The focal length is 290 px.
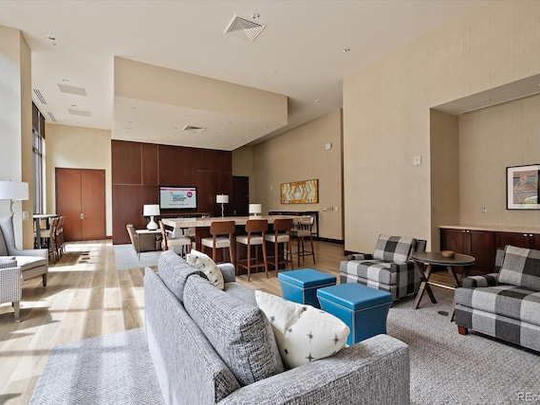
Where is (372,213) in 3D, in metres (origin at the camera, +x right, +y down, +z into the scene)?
(2.11, 0.23, 5.86)

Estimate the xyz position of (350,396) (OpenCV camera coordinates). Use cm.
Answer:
(29, 71, 104)

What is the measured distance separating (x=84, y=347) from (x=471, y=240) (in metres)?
5.37

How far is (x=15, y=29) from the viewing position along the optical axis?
459cm

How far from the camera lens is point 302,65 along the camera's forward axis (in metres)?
5.86

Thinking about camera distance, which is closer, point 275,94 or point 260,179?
point 275,94

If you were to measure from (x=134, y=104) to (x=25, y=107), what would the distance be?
1.72m

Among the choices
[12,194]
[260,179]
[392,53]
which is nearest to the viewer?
[12,194]

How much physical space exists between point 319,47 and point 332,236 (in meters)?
5.42

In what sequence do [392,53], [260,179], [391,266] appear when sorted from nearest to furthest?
[391,266]
[392,53]
[260,179]

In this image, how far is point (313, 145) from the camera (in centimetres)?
963

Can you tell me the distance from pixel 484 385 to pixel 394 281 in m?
1.48

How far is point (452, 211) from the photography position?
5.17m

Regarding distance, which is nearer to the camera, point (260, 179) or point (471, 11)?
point (471, 11)

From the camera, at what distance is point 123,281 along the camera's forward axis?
4694mm

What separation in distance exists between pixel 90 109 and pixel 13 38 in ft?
12.9

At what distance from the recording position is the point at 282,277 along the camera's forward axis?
322 cm

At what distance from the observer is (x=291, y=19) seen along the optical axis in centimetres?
439

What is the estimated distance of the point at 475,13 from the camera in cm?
419

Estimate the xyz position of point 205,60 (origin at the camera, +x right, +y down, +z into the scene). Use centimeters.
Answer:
(-125, -277, 561)

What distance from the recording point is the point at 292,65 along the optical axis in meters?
5.84

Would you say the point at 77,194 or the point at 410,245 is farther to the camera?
the point at 77,194

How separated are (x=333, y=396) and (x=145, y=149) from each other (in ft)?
31.9
